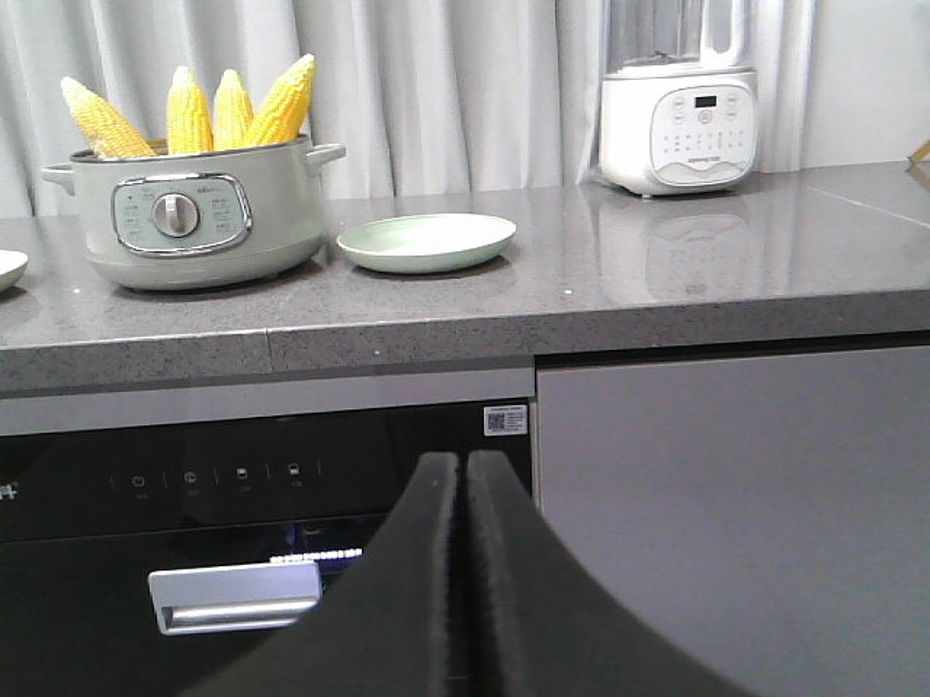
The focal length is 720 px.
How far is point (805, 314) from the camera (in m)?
0.625
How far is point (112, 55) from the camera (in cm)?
111.0
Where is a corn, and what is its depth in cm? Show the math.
Location: (188, 112)
Edges: (166, 112), (206, 108)
Size in pixels = √((206 - 166)² + (112 - 108)²) = 40 px
Actual size ≈ 4.4 cm
Depth = focal length · actual size / size in pixels = 720 · 4.4 / 40 = 79.2 cm
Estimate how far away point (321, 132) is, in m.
1.189
